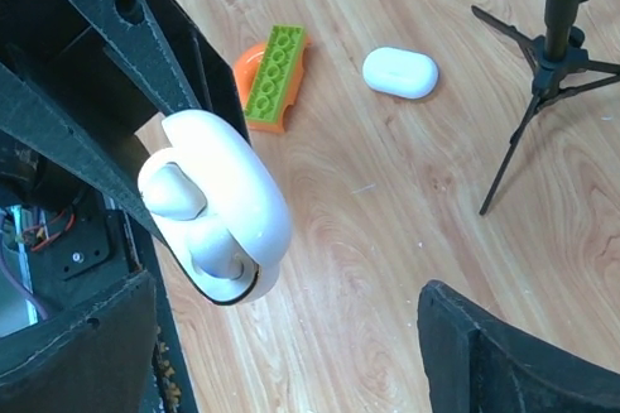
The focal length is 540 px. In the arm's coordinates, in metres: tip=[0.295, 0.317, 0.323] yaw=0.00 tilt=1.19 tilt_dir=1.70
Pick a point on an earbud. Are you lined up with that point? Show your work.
Earbud: pixel (214, 249)
Where the gripper would land, going straight down: (420, 348)
Error right in the picture ~ -0.020 m
Error up in the picture ~ 0.010 m
Picture right, in the arm's axes = (cos(yaw), sin(yaw)) = (cos(0.00), sin(0.00)) = (1.000, 0.000)
Picture up, in the arm's axes = (-sin(yaw), cos(yaw)) = (0.000, 1.000)
Move = error right * picture right + error up * picture up = -0.020 * (1.000, 0.000) + 0.010 * (0.000, 1.000) = (-0.020, 0.010) m
Target = tip + move = (0.295, 0.317) + (-0.020, 0.010) = (0.275, 0.327) m
Length of the move = sqrt((-0.020)**2 + 0.010**2) = 0.022 m
Lined up (within 0.02 m)? 0.022 >= 0.02, so no
